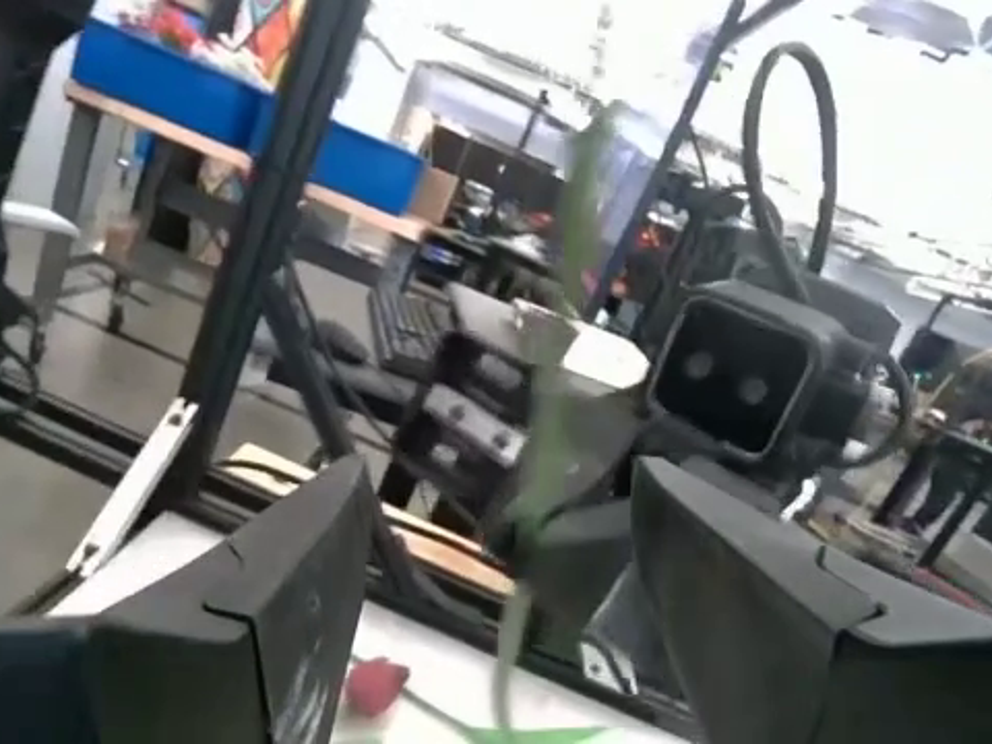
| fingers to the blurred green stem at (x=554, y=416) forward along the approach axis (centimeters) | 10.1 |
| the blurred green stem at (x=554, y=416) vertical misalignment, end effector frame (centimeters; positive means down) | 3.2 |
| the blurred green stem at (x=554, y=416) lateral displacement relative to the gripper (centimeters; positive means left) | -2.5 |
